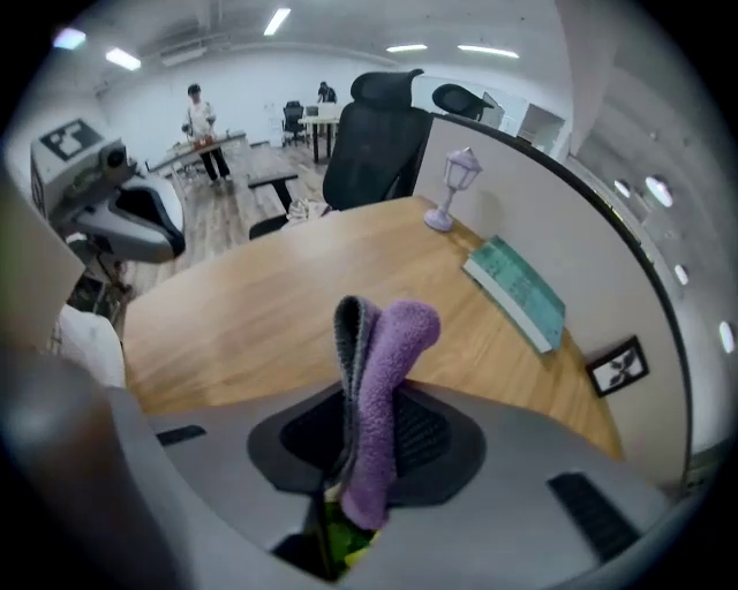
i need the depth for the spot at pixel column 498, row 194
In centimetres, please. -> 31.8 centimetres.
Between the spot at pixel column 420, row 288 and the spot at pixel column 293, row 173, which is nearer the lens? -> The spot at pixel column 420, row 288.
What's the camera's distance to the spot at pixel column 311, row 297? In centimetres, please. -> 24.7 centimetres.
The spot at pixel column 333, row 167 is it farther from camera than the spot at pixel column 507, row 391? -> Yes.
Estimate the true distance between the spot at pixel column 287, row 263 and the spot at pixel column 498, row 194. In centimetres, please. -> 47.8 centimetres.
What's the range from the camera to the spot at pixel column 287, row 263? In centimetres, please. -> 27.6 centimetres.
how far is it the spot at pixel column 333, row 167 to the spot at pixel column 311, row 297
In centimetres, please. -> 76.9 centimetres.
how far is the spot at pixel column 420, row 288 from the spot at pixel column 293, row 173 in real life
In centimetres, please. -> 87.0 centimetres.
